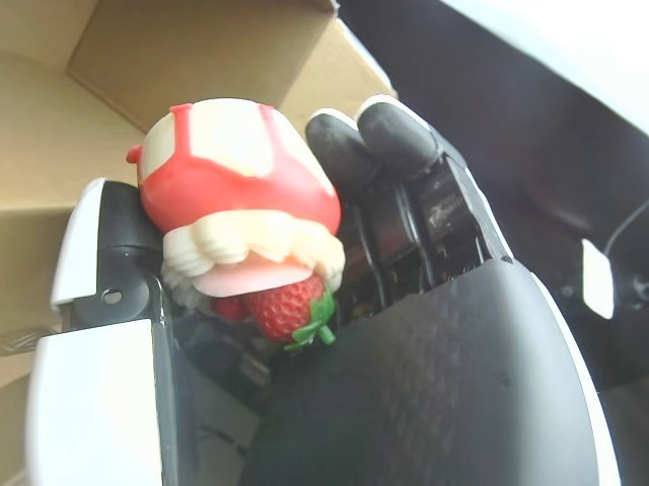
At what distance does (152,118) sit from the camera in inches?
9.54

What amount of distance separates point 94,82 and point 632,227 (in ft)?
1.675

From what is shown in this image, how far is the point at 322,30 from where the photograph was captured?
21.0 cm

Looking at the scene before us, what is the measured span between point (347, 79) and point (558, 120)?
0.261 m

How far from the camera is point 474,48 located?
36.4 centimetres

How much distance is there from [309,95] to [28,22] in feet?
0.631

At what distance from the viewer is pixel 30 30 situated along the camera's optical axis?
0.712 ft

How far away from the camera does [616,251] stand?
0.345 meters

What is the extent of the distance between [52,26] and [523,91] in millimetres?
423

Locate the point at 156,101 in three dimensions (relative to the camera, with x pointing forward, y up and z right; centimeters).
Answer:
(24.0, 11.3, -13.7)

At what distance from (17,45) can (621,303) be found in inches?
20.86

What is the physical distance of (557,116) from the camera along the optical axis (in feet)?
1.183

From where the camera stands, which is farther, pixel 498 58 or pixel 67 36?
pixel 498 58

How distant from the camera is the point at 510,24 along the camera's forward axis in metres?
0.329

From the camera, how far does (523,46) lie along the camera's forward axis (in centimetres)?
33.8

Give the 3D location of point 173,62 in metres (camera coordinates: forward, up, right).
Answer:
(0.233, 0.138, -0.122)

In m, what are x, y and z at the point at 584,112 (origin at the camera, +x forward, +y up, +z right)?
(0.347, 0.153, 0.249)

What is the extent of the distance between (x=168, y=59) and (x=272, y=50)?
0.257 feet

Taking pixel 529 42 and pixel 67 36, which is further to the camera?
pixel 529 42

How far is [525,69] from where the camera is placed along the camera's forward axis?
351 millimetres

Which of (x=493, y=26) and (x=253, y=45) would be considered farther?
(x=493, y=26)
